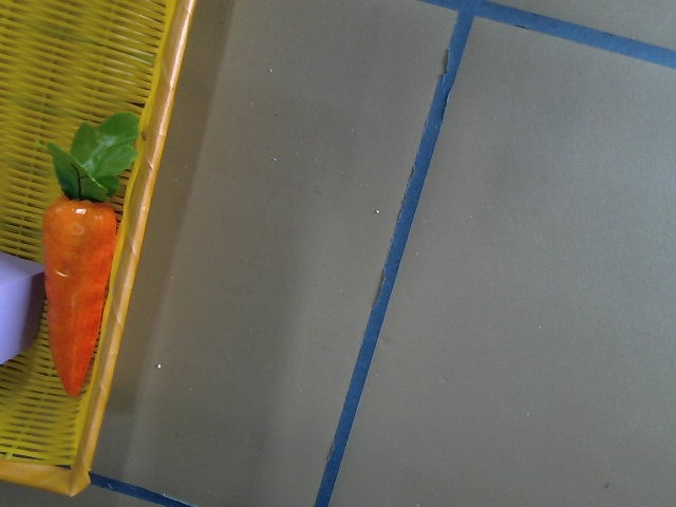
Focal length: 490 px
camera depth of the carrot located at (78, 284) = 0.310 metres
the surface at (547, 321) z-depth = 0.335 metres
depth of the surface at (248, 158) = 0.328 metres
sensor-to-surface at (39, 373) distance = 0.353 metres
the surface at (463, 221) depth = 0.327 metres
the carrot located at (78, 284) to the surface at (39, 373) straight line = 0.095 metres
